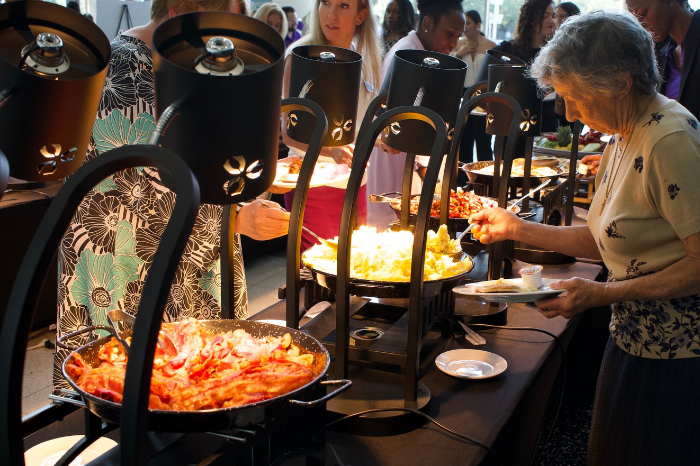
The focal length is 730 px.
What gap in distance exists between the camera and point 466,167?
3399 mm

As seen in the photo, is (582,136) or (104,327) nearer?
(104,327)

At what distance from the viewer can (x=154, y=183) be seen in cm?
192

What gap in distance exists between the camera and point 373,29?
125 inches

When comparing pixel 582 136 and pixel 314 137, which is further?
pixel 582 136

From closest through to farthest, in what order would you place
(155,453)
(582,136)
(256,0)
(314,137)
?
(155,453) < (314,137) < (582,136) < (256,0)

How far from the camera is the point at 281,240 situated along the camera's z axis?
565cm

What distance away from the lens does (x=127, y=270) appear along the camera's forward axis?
77.3 inches

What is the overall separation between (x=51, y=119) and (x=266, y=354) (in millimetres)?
493

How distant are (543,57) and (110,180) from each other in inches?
43.9

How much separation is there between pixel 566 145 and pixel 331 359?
3413mm

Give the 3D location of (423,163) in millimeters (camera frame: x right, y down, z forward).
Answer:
(401, -379, 3963)

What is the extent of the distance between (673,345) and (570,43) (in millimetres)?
712

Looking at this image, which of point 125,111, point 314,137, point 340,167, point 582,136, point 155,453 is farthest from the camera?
point 582,136

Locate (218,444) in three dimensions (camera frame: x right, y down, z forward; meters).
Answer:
(-0.23, 0.36, 1.28)

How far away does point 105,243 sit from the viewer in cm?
194

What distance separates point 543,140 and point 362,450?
159 inches

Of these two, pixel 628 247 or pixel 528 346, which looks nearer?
pixel 628 247

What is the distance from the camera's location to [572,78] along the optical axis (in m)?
1.57

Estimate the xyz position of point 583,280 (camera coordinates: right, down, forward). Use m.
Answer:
(0.53, 0.11, 1.63)

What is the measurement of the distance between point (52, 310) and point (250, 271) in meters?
1.51

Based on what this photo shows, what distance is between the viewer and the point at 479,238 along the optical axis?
2.08 metres

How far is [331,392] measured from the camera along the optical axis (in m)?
1.37
